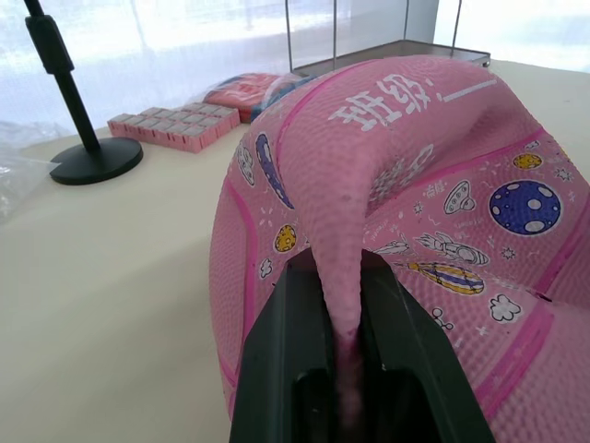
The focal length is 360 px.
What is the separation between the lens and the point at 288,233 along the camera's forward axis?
110 millimetres

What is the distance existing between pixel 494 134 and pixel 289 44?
0.587 meters

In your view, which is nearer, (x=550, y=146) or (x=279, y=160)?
(x=279, y=160)

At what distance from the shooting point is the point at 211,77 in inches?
23.93

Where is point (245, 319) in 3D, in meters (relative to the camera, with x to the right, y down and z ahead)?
(-0.016, 0.030, 0.111)

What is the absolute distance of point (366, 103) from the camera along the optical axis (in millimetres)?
87

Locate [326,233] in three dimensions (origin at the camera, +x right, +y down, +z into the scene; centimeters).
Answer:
(0.6, 0.2, 6.8)

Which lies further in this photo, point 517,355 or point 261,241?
point 261,241

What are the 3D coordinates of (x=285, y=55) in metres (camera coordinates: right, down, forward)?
(-0.022, -0.307, 0.676)

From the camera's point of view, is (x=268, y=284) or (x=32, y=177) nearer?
(x=268, y=284)

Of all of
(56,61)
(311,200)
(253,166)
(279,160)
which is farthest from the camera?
(56,61)

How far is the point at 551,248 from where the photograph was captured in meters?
0.135

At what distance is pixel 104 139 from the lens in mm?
435

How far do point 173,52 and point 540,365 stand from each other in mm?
603

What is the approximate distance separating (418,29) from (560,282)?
85.7cm

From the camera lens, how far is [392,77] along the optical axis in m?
0.097

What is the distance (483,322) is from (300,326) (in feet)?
0.178

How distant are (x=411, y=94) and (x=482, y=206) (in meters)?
0.074

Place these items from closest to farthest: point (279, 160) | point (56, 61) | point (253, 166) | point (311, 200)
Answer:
point (311, 200) < point (279, 160) < point (253, 166) < point (56, 61)

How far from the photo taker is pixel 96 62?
492mm

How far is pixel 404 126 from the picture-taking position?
8.9 centimetres

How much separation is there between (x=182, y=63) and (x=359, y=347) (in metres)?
0.601

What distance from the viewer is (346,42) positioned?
73.1 cm
